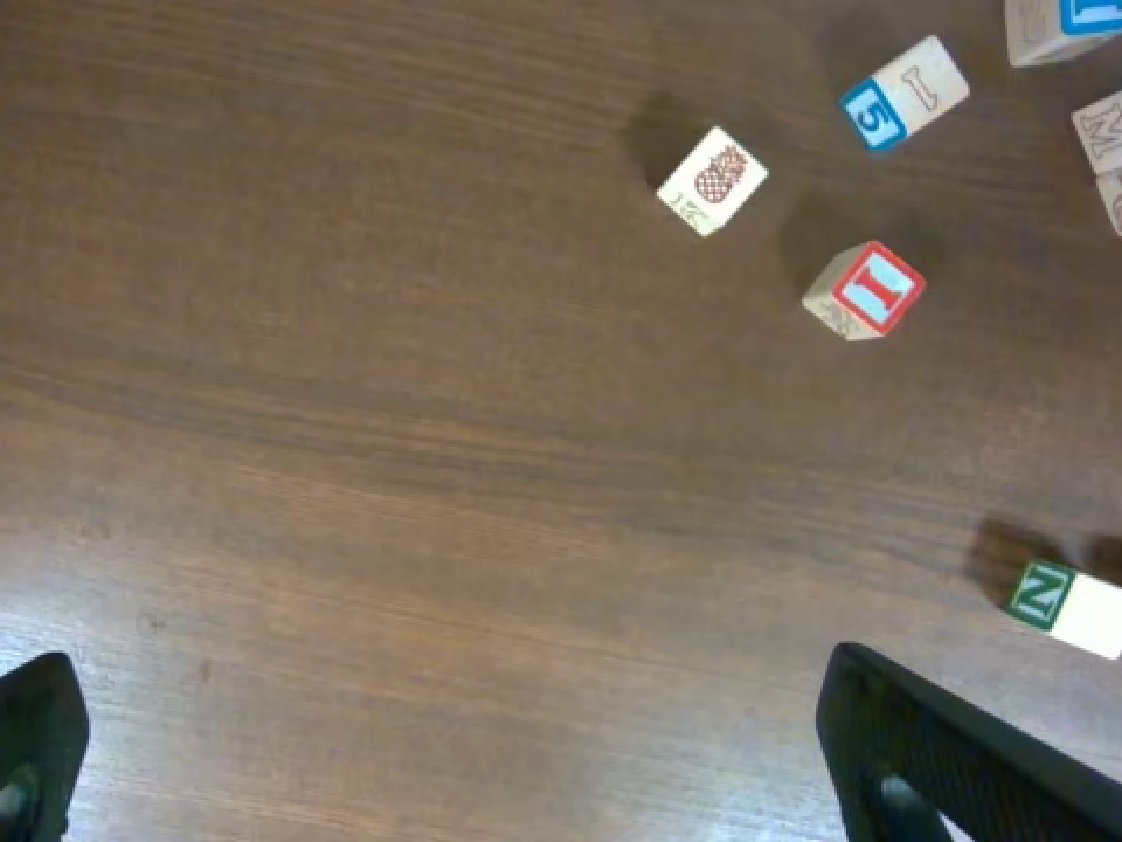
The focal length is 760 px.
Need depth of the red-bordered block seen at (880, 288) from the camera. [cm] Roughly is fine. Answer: about 32 cm
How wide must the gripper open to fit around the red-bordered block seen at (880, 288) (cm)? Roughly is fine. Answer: about 3 cm
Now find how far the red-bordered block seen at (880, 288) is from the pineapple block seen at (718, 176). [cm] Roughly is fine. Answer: about 8 cm
